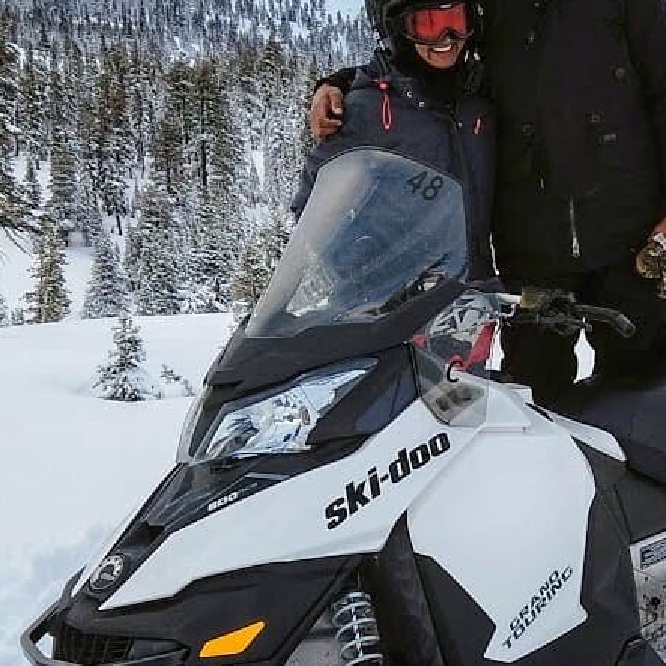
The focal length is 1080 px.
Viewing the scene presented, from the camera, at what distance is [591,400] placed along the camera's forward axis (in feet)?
10.3

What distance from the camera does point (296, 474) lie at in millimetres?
2208

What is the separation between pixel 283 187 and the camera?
70211mm

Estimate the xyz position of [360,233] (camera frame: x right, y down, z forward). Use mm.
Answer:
(61, -227, 2515)

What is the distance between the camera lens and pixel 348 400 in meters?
2.31

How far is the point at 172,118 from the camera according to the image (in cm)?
6569

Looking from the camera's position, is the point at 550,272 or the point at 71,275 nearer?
the point at 550,272

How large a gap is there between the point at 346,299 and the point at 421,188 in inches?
14.3

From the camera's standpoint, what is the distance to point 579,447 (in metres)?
2.74

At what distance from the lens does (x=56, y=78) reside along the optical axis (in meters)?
71.4

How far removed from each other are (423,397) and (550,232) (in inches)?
45.2

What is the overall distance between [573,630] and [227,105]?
6886cm

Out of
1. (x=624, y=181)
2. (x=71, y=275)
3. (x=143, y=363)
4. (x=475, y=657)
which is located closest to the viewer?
(x=475, y=657)

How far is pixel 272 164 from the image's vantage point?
72.9m

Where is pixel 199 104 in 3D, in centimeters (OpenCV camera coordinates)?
(-801, -1359, 6531)

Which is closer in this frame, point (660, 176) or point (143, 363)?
point (660, 176)

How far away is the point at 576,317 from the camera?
2868mm

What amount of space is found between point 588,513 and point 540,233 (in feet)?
3.38

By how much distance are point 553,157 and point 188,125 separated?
6398cm

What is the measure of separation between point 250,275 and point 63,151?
3410 centimetres

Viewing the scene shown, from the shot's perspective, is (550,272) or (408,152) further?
(550,272)

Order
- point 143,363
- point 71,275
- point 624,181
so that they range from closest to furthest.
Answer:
point 624,181, point 143,363, point 71,275

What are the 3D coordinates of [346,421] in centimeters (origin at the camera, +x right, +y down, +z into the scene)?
(3, 19, 229)
